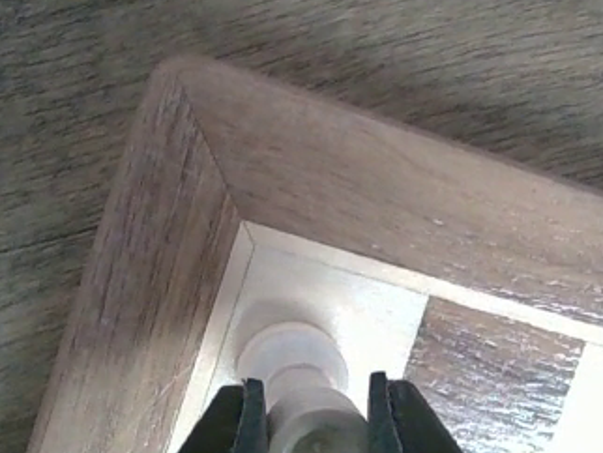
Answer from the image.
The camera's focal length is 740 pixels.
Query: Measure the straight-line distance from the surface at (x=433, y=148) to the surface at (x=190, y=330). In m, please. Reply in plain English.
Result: A straight line from the surface at (x=433, y=148) to the surface at (x=190, y=330) would be 0.049m long.
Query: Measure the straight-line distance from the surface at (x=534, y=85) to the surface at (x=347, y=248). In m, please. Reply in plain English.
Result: A straight line from the surface at (x=534, y=85) to the surface at (x=347, y=248) would be 0.057m long.
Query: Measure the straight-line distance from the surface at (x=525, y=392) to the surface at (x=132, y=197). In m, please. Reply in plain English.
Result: A straight line from the surface at (x=525, y=392) to the surface at (x=132, y=197) would be 0.075m long.
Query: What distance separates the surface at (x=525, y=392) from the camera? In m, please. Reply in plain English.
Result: The distance from the camera to the surface at (x=525, y=392) is 0.130m.
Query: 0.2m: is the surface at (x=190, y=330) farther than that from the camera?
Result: No.
